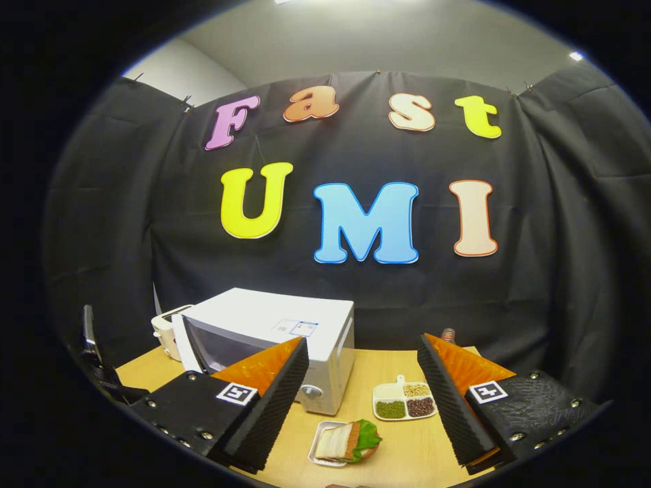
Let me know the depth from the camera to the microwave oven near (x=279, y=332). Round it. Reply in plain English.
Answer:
The microwave oven near (x=279, y=332) sits 40 cm from the camera.
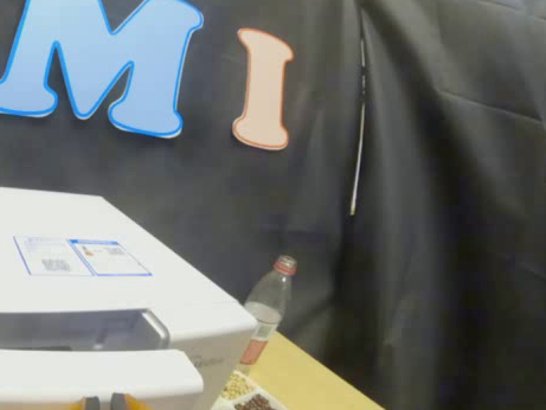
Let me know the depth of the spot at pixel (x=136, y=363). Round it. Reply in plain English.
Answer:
The spot at pixel (x=136, y=363) sits 14 cm from the camera.
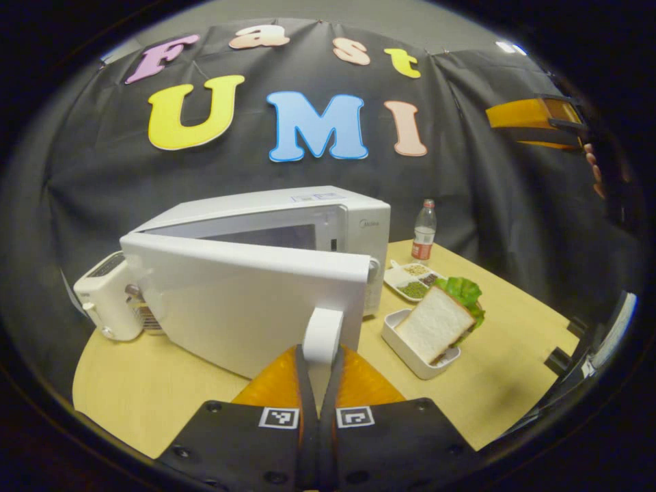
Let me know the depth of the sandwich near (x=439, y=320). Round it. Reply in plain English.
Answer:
The sandwich near (x=439, y=320) sits 31 cm from the camera.
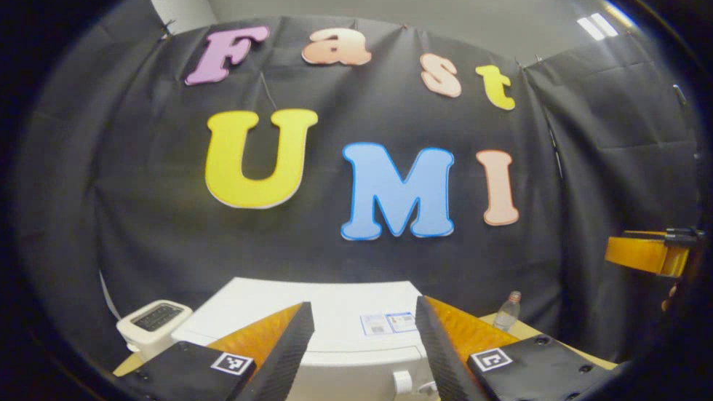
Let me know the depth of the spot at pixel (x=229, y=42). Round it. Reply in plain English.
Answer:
The spot at pixel (x=229, y=42) sits 61 cm from the camera.
